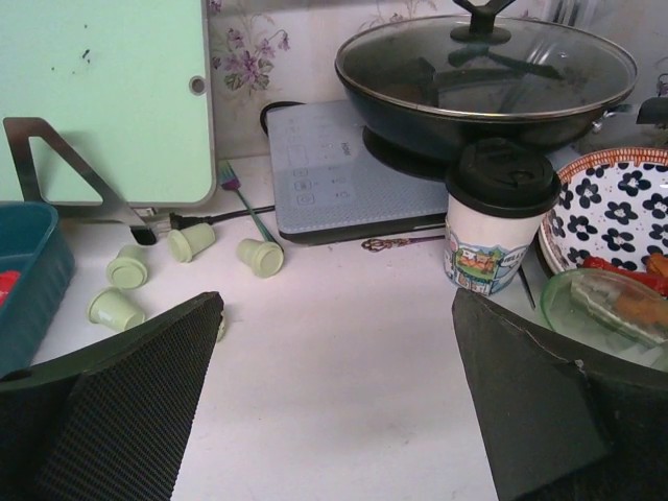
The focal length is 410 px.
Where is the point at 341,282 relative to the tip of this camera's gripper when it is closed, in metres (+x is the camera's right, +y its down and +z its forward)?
(0.010, 0.011, 0.256)

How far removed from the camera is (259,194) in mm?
518

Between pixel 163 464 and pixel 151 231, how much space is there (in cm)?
39.5

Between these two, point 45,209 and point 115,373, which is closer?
point 115,373

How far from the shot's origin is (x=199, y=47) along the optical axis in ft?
1.275

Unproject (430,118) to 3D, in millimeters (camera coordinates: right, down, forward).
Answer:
(82, -118, 359)

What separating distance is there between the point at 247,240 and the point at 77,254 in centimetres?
19.9

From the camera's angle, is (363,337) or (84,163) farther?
(84,163)

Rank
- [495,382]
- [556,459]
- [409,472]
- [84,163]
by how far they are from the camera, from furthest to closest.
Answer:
1. [84,163]
2. [409,472]
3. [495,382]
4. [556,459]

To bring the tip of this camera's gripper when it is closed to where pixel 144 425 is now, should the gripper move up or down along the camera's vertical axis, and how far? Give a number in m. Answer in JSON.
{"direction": "down", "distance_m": 0.022}

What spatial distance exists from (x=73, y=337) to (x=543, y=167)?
0.426m

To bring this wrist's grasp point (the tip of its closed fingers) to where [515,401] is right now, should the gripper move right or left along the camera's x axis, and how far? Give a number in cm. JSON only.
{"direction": "right", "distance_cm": 4.8}

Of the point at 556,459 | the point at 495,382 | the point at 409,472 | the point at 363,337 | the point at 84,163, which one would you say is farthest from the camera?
the point at 84,163

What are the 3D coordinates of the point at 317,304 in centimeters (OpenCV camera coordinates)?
(-1.8, 4.8, 38.5)

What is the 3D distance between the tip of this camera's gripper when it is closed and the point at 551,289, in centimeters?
19.9

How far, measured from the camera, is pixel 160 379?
4.02 inches

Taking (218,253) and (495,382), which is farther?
(218,253)

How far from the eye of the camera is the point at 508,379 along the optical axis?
0.100m

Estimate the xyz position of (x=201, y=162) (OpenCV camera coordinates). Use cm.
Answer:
(-13.7, -9.2, 41.4)

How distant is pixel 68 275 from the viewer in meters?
0.410

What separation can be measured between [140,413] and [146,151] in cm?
38.3

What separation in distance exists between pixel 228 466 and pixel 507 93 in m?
0.454

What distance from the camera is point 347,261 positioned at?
1.396ft

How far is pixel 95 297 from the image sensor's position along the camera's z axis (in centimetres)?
35.6

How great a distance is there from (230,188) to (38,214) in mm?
209

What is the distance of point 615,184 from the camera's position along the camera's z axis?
0.409m

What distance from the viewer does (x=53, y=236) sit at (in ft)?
1.243
